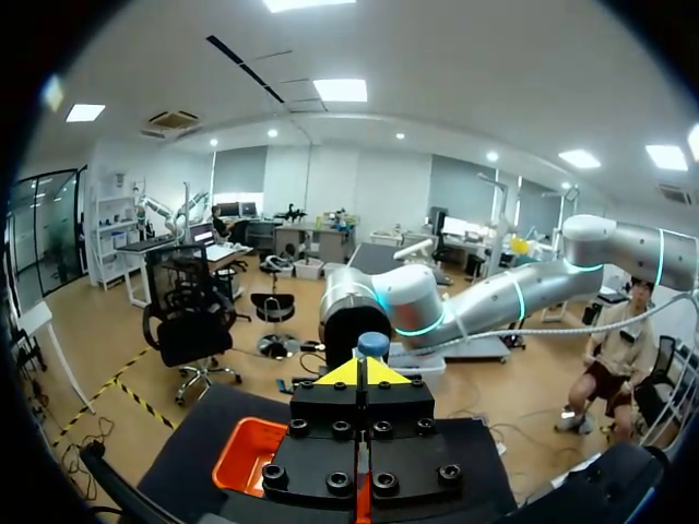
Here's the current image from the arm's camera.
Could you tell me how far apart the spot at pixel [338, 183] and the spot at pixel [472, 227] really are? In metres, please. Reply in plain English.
It's about 3.15 m.
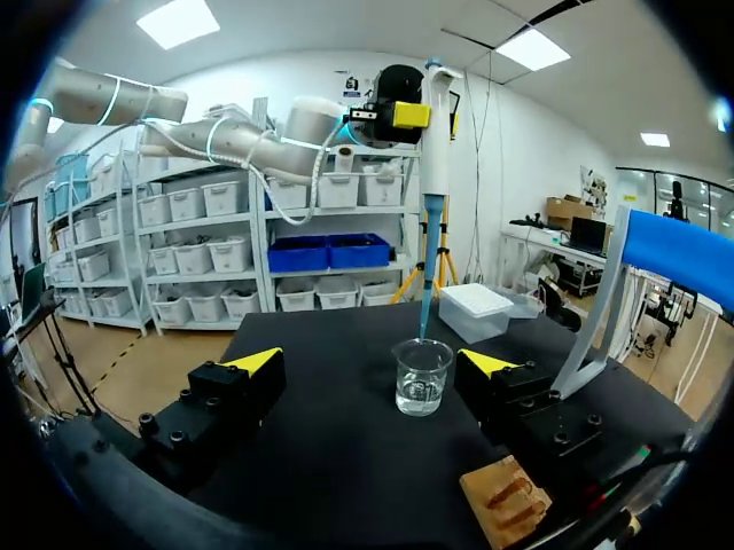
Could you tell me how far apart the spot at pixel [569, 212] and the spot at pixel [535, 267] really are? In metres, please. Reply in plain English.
It's about 0.89 m.
